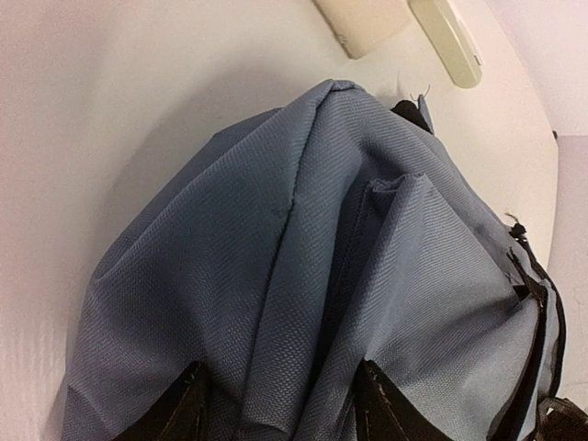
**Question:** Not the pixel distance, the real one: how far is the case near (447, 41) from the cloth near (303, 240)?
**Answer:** 25 cm.

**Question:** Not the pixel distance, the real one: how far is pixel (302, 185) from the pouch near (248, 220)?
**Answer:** 2 cm.

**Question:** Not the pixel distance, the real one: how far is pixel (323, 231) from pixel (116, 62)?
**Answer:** 12 cm.

